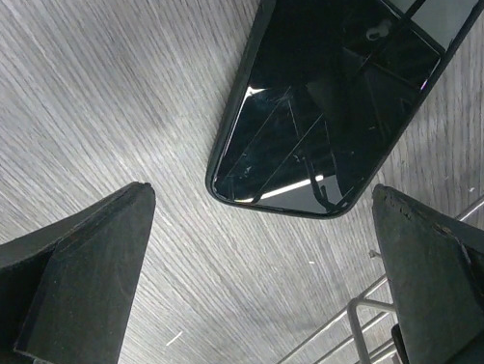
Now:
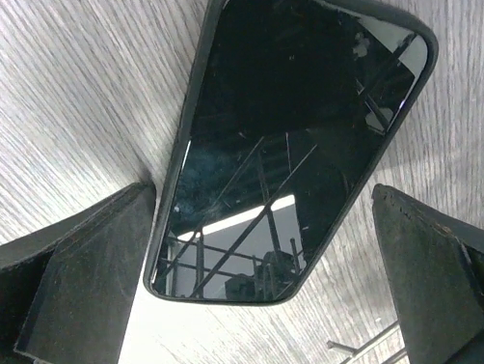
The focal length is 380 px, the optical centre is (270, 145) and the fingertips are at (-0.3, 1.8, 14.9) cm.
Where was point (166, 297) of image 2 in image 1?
[227, 201]
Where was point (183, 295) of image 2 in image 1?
[243, 201]
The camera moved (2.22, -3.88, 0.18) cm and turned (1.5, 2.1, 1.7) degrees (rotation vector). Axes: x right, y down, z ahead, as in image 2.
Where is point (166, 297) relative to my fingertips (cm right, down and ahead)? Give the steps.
Same point in image 1: (227, 201)
Lens distortion: small
With the camera's turn undone = (227, 201) rotated by (-1.5, -2.1, -1.7) degrees = (214, 213)
Shift in y = 213 − 297 = -84 px
Pixels from centre = 213 − 145 = 68 px
Depth = (focal length × move down − pixels from centre × move ahead) / shift = (380 × (-3.88) − 68 × 0.18) / (-84) = (-1474.4 − 12.24) / (-84) = -1486.64 / (-84) = 17.7 cm
Right of the camera = (x − centre x) × depth / focal length = (166 − 270) × 17.7 / 380 = -4.8 cm
Down from the camera = (y − centre y) × depth / focal length = (297 − 145) × 17.7 / 380 = 7.1 cm
From the fingertips = (right, down, depth) − fingertips = (-4.8, 7.1, 17.7) − (-0.3, 1.8, 14.9) = (-4.5, 5.3, 2.8) cm
Would the fingertips close on that exact spot? no
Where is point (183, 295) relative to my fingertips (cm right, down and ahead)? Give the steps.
Same point in image 1: (243, 201)
Lens distortion: small
With the camera's turn undone = (243, 201) rotated by (-1.5, -2.1, -1.7) degrees = (231, 212)
Shift in y = 212 − 295 = -83 px
Pixels from centre = 212 − 145 = 67 px
Depth = (focal length × move down − pixels from centre × move ahead) / shift = (380 × (-3.88) − 67 × 0.18) / (-83) = (-1474.4 − 12.06) / (-83) = -1486.46 / (-83) = 17.9 cm
Right of the camera = (x − centre x) × depth / focal length = (183 − 270) × 17.9 / 380 = -4.1 cm
Down from the camera = (y − centre y) × depth / focal length = (295 − 145) × 17.9 / 380 = 7.1 cm
From the fingertips = (right, down, depth) − fingertips = (-4.1, 7.1, 17.9) − (-0.3, 1.8, 14.9) = (-3.8, 5.3, 3.0) cm
Would the fingertips close on that exact spot? no
